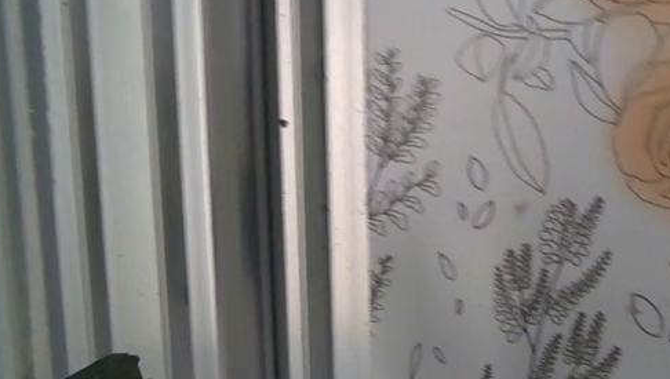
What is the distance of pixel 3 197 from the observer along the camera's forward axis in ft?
0.626

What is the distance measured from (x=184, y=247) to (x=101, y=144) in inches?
1.43

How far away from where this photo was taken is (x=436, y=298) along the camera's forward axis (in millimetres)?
127

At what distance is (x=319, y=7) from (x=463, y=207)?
2.75 inches

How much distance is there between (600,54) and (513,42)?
17 millimetres

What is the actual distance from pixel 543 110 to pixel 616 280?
0.035 meters

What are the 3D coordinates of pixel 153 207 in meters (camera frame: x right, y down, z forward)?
(-0.046, 0.005, 0.162)

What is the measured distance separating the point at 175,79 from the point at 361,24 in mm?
54

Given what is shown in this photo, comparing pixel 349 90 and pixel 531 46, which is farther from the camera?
pixel 349 90

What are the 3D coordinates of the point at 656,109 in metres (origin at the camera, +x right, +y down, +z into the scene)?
(0.057, -0.014, 0.098)

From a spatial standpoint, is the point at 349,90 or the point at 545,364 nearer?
the point at 545,364

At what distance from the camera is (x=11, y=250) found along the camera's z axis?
0.632 feet

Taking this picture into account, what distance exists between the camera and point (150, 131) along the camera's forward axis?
0.522ft

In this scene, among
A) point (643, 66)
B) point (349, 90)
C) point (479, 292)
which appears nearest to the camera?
point (643, 66)

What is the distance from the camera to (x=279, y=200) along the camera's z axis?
16.7 centimetres

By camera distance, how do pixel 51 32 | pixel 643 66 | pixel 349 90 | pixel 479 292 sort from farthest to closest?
pixel 51 32 → pixel 349 90 → pixel 479 292 → pixel 643 66

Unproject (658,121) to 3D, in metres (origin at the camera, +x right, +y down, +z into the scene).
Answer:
(0.058, -0.012, 0.099)

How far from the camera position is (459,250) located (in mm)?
122

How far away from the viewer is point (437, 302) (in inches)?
5.00

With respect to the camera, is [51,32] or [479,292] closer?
[479,292]

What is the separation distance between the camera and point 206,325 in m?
0.160

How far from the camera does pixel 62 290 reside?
183 millimetres

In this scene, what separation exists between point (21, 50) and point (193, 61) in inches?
2.36
